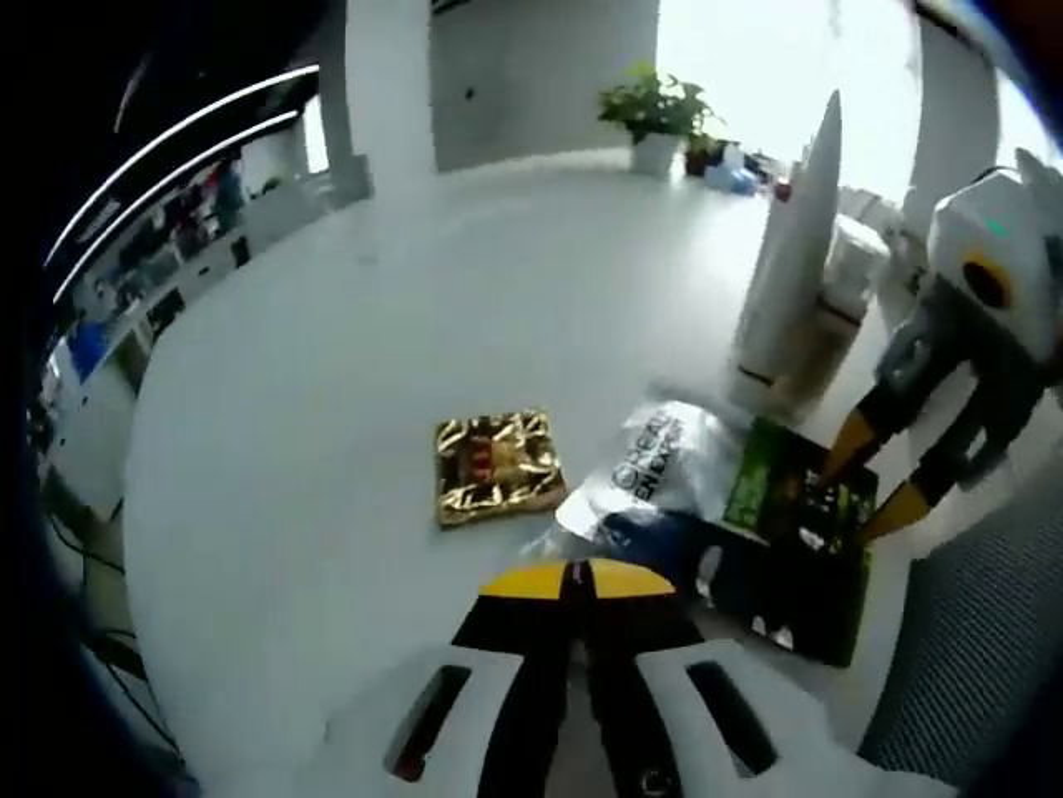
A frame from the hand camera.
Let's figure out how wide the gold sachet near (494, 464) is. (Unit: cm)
6.1 cm
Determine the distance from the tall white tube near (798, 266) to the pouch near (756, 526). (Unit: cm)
11.8 cm
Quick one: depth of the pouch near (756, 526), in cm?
14.0 cm
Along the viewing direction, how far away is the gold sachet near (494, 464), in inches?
6.7 in
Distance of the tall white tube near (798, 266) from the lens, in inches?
4.7 in
